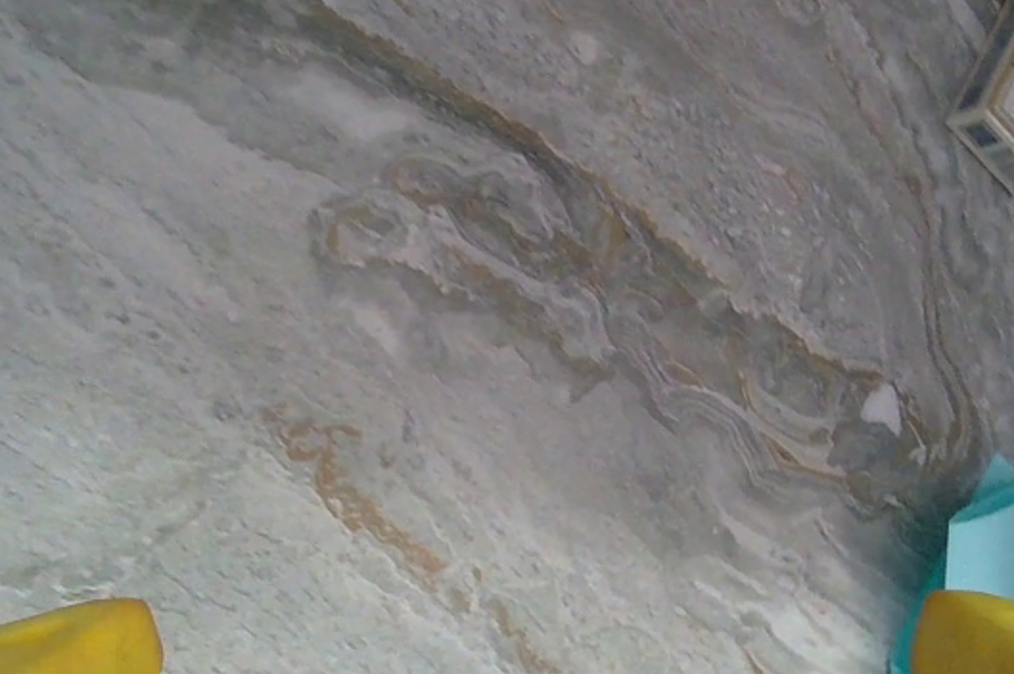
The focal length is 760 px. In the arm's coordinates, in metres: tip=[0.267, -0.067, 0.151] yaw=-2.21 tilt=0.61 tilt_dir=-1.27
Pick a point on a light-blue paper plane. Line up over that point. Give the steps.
Light-blue paper plane: at (1007, 537)
Going straight down, the gripper lands at: (353, 490)
Gap right in the picture ~ 0.251 m
Gap up in the picture ~ -0.031 m
Picture right, in the arm's axes = (cos(yaw), sin(yaw)) = (cos(-2.21), sin(-2.21)) = (-0.597, -0.803)
Picture up, in the arm's axes = (-sin(yaw), cos(yaw)) = (0.803, -0.597)
Move = gap right * picture right + gap up * picture up = 0.251 * (-0.597, -0.803) + (-0.031) * (0.803, -0.597) = (-0.175, -0.183) m
New position = tip + move = (0.267, -0.067) + (-0.175, -0.183) = (0.092, -0.250) m
Distance to move = sqrt((-0.175)**2 + (-0.183)**2) = 0.253 m
Lined up to begin with (within 0.02 m)? 0.253 >= 0.02, so no
